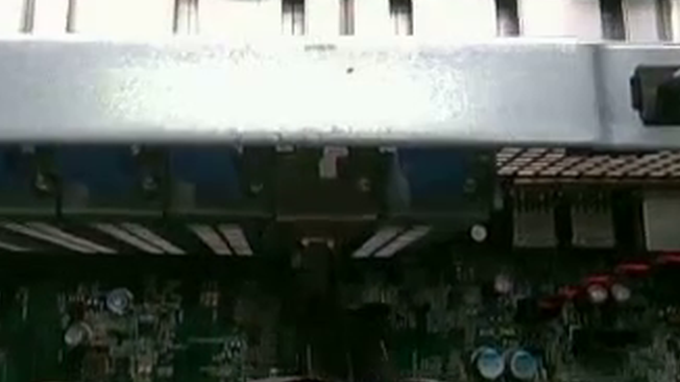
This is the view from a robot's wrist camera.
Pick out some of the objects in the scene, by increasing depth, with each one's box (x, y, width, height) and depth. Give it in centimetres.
1. light blue plastic object: [473, 347, 34, 35]; 24.6 cm
2. light blue plastic object: [509, 349, 31, 33]; 24.8 cm

